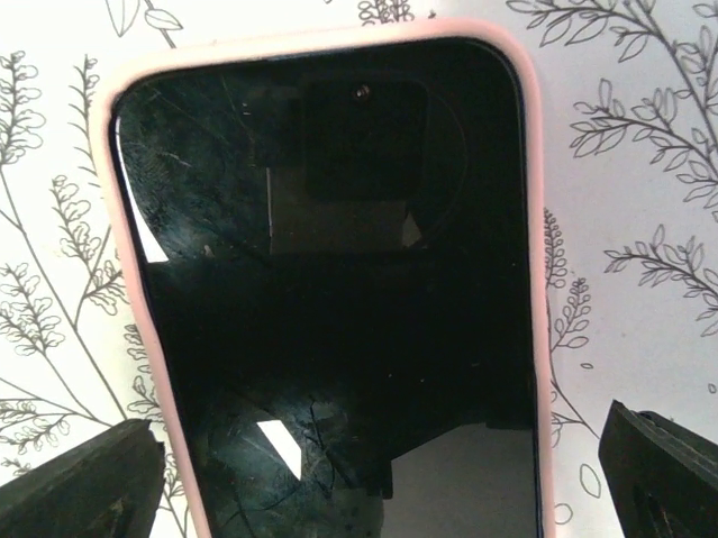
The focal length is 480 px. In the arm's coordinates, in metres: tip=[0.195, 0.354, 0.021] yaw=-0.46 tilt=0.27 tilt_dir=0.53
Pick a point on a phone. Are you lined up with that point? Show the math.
Phone: at (319, 158)
Where the gripper would land: (384, 410)
Error right in the image: about -0.013 m
Error up in the image: about 0.055 m
Image right, in the arm's axes = (cos(yaw), sin(yaw)) = (cos(-0.46), sin(-0.46)) = (0.896, -0.444)
Image up, in the arm's axes = (-sin(yaw), cos(yaw)) = (0.444, 0.896)
Move = error right * image right + error up * image up = -0.013 * (0.896, -0.444) + 0.055 * (0.444, 0.896) = (0.013, 0.055) m
New position = tip + move = (0.195, 0.354) + (0.013, 0.055) = (0.208, 0.409) m
Distance to move = sqrt(0.013^2 + 0.055^2) = 0.057 m
Lined up (within 0.02 m)? 0.057 >= 0.02, so no
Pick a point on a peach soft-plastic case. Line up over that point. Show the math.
Peach soft-plastic case: at (365, 37)
Where the gripper would land: (384, 410)
Error right in the image: about -0.003 m
Error up in the image: about 0.076 m
Image right, in the arm's axes = (cos(yaw), sin(yaw)) = (cos(-0.46), sin(-0.46)) = (0.896, -0.444)
Image up, in the arm's axes = (-sin(yaw), cos(yaw)) = (0.444, 0.896)
Move = error right * image right + error up * image up = -0.003 * (0.896, -0.444) + 0.076 * (0.444, 0.896) = (0.031, 0.069) m
New position = tip + move = (0.195, 0.354) + (0.031, 0.069) = (0.226, 0.423) m
Distance to move = sqrt(0.031^2 + 0.069^2) = 0.076 m
Lined up already (within 0.02 m)? 0.076 >= 0.02, so no
